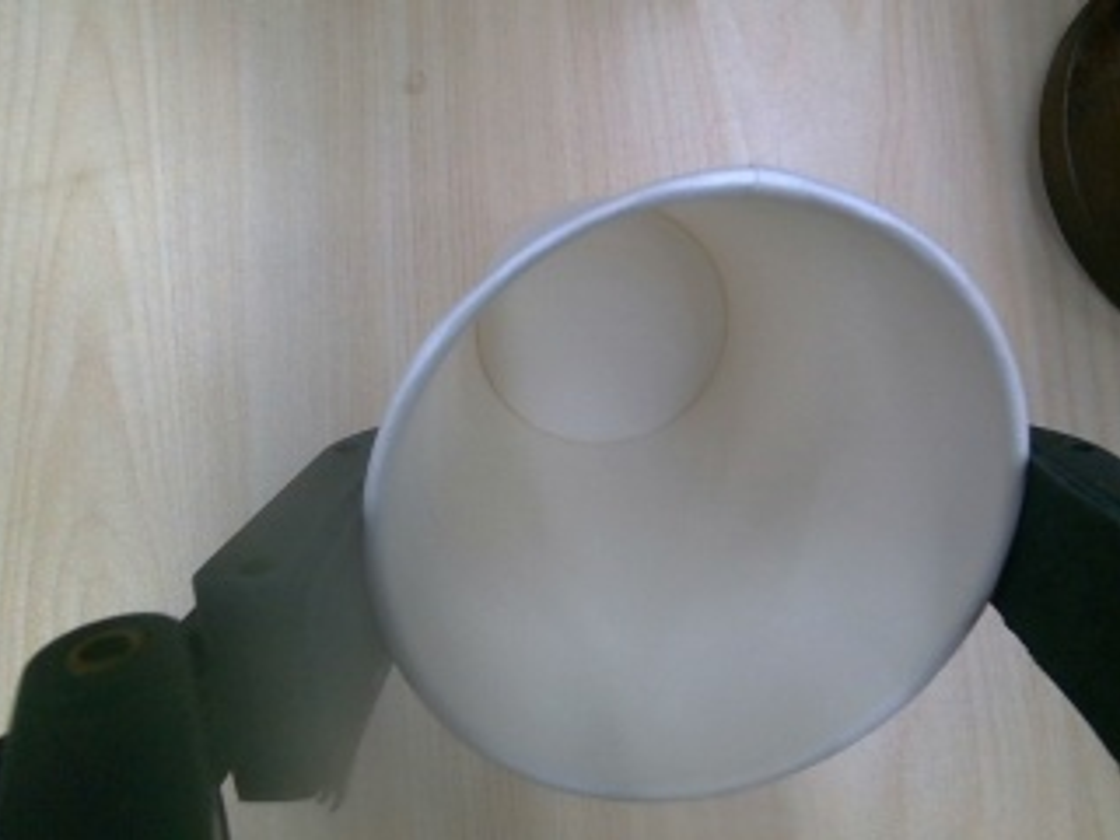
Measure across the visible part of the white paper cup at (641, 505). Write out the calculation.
Actual span: about 7.1 cm
Edges: (377, 594), (1015, 381)
Span in the image = sqrt((1015 - 377)^2 + (594 - 381)^2) = 673 px
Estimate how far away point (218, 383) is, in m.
0.174
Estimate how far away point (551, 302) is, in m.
0.161
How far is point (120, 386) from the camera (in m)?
0.174
